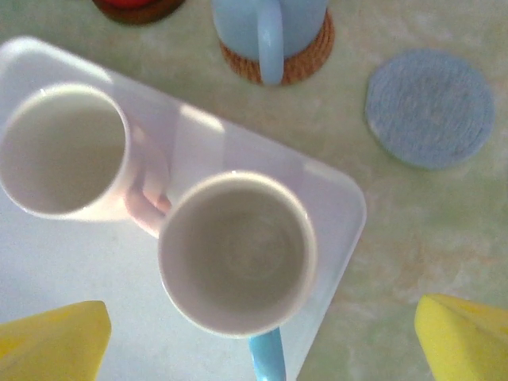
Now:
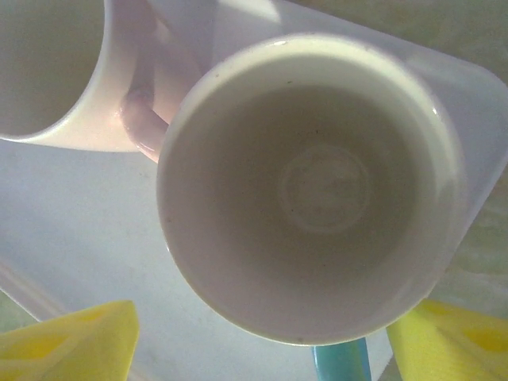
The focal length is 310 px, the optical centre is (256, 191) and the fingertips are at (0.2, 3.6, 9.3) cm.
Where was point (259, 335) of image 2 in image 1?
[218, 333]
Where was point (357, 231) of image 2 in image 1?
[276, 277]
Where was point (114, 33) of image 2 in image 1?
[131, 154]
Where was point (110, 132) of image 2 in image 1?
[114, 209]
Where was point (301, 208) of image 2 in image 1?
[238, 261]
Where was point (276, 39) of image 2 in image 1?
[229, 171]
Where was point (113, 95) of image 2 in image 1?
[123, 188]
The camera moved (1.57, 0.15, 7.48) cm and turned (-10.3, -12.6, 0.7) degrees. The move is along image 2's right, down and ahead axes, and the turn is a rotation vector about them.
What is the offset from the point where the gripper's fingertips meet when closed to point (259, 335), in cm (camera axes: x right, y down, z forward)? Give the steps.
Match in image 1: (218, 333)
Lens distortion: small
With the camera's turn undone = (218, 333) rotated by (10.3, 12.6, -0.7) degrees = (288, 270)
Disparity in y = 270 - 335 = -65 px
Pixels from centre = 270 - 191 = 79 px
Depth = (focal length * move down - pixels from centre * move ahead) / disparity = (310 * 0.15 - 79 * 7.48) / (-65) = (46.5 - 590.92) / (-65) = -544.42 / (-65) = 8.4 cm
Right of the camera = (x - centre x) * depth / focal length = (259 - 256) * 8.4 / 310 = 0.1 cm
Down from the camera = (y - centre y) * depth / focal length = (335 - 191) * 8.4 / 310 = 3.9 cm
From the fingertips = (right, down, depth) - fingertips = (0.1, 3.9, 8.4) - (0.2, 3.6, 9.3) = (-0.1, 0.3, -0.9) cm
Is that point where the fingertips would close? yes
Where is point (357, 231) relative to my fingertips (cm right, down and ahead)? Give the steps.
Match in image 1: (276, 277)
Lens distortion: small, but there's too little parallax to triangulate reliably
Estimated depth ≈ 15.5 cm
Right of the camera = (x - centre x) * depth / focal length = (357 - 256) * 15.5 / 310 = 5.0 cm
Down from the camera = (y - centre y) * depth / focal length = (231 - 191) * 15.5 / 310 = 2.0 cm
From the fingertips = (right, down, depth) - fingertips = (5.0, 2.0, 15.5) - (0.2, 3.6, 9.3) = (4.8, -1.6, 6.2) cm
Is that point where the fingertips would close? no
